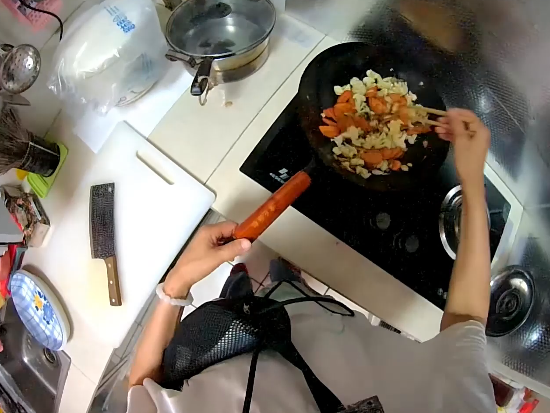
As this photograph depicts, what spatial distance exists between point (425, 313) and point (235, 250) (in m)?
0.514

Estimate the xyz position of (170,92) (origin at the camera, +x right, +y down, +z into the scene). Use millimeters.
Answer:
(-261, -282, 589)

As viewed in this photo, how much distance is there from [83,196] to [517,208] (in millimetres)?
1316

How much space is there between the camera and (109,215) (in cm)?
55.2

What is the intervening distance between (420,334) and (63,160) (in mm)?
1062

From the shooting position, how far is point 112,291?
0.523 metres

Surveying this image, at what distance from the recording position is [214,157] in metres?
0.604

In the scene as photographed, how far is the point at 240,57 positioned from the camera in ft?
1.876

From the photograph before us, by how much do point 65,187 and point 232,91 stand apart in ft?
1.716

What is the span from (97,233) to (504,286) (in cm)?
106.3

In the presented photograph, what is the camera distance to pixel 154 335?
32.9 centimetres

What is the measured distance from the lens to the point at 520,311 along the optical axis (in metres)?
0.445

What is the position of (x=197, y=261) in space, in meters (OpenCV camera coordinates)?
(-0.109, 0.076, 0.358)

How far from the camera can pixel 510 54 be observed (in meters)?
0.588

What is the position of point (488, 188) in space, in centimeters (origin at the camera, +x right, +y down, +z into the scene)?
(63.4, -5.7, 61.3)

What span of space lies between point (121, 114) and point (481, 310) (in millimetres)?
855

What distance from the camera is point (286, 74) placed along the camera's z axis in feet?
1.975

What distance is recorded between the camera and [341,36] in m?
0.635
